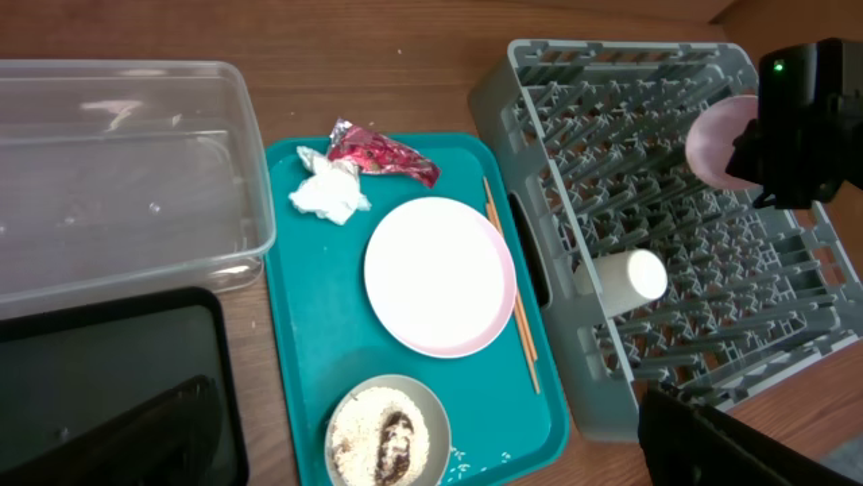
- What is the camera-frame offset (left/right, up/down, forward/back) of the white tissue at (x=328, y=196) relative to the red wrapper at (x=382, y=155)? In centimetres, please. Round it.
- Left 5cm, down 5cm and back 4cm
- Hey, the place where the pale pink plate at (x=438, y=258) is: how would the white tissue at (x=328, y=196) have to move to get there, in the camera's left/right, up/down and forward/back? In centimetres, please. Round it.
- Right 12cm, down 7cm and forward 5cm
